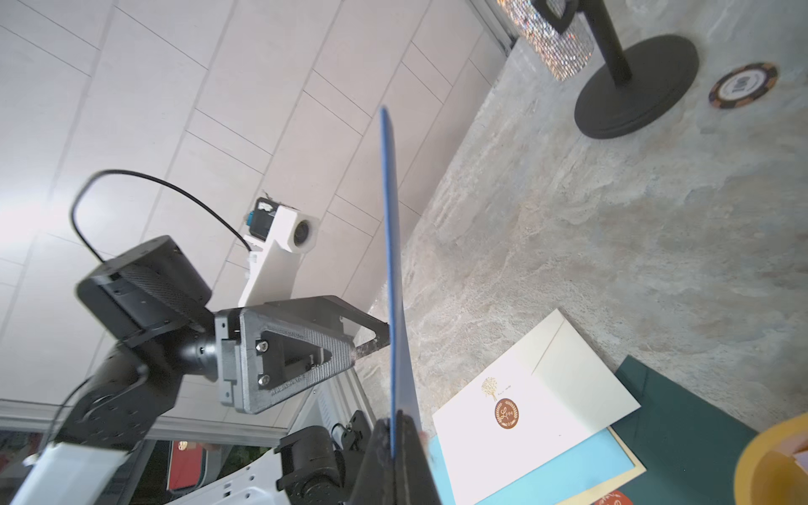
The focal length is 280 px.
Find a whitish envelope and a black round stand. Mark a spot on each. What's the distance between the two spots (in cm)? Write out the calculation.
Whitish envelope: at (548, 395), depth: about 30.5 cm
Black round stand: at (615, 109), depth: about 34.4 cm
Offset across the image: about 32.5 cm
Depth offset = 34.4 - 30.5 = 3.9 cm
Distance = sqrt(offset across the image^2 + depth offset^2) = sqrt(32.5^2 + 3.9^2) = 32.7 cm
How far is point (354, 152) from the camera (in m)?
0.597
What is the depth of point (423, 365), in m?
0.463
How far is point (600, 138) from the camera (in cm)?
35.7
